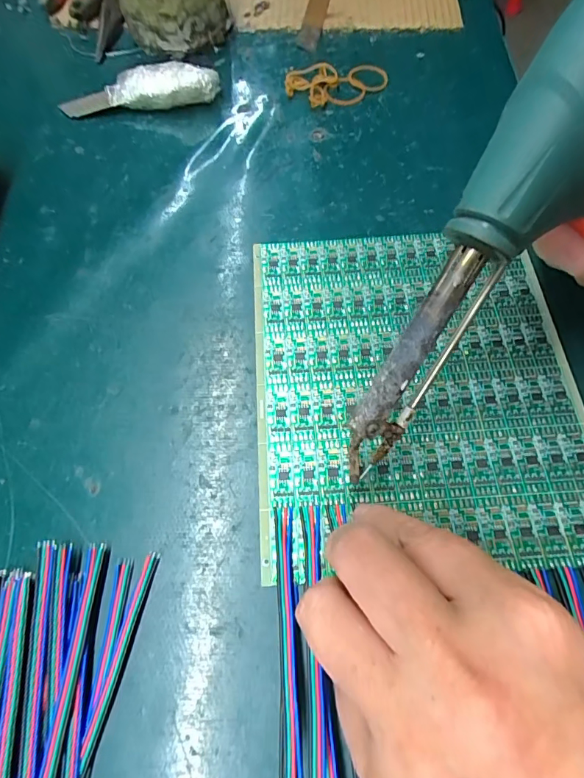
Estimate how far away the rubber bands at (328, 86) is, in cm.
32.2
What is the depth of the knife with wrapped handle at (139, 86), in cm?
31.0
